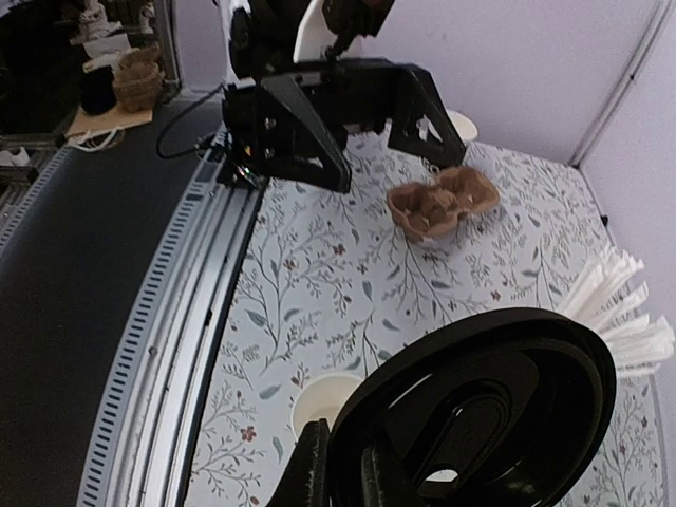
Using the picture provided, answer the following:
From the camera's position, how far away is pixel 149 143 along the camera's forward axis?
0.63 m

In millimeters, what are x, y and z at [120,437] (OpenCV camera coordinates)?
(-262, 223, 336)

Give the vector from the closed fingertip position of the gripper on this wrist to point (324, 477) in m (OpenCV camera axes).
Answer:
(-0.005, -0.004, -0.027)

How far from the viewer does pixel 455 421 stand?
0.09m

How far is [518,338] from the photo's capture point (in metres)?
0.07

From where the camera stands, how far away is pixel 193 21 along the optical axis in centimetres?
62.7

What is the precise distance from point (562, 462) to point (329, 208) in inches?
20.19

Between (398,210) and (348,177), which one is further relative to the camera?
(398,210)

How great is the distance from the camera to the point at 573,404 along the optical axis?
90 millimetres

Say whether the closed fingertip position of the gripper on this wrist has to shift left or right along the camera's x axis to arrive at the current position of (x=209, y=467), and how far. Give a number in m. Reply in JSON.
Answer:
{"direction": "left", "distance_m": 0.148}

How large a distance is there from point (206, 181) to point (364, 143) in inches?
12.26

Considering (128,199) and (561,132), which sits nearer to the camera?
(128,199)

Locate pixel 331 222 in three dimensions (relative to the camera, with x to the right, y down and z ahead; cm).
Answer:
(-1.4, -4.5, 56.0)

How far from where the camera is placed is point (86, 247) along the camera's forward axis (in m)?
0.48

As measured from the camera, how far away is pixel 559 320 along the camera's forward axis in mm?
76

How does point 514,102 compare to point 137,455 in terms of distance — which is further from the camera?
point 514,102

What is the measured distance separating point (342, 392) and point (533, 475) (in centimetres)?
23.1

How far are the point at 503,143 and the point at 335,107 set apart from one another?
717mm

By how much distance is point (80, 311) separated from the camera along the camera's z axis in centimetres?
42.0

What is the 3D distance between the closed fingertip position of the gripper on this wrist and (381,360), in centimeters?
36.0

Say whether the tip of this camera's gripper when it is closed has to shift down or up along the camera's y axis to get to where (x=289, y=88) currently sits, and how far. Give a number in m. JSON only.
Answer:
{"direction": "up", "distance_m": 0.140}

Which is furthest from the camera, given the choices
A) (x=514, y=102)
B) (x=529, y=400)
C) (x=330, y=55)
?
(x=514, y=102)

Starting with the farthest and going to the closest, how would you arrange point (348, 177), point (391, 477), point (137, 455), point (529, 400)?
1. point (137, 455)
2. point (348, 177)
3. point (529, 400)
4. point (391, 477)

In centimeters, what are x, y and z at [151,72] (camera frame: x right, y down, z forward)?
(-40.8, -38.7, 64.1)

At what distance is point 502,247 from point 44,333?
0.73 metres

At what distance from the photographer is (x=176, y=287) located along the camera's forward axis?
0.46 m

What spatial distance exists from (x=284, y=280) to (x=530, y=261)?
0.41 meters
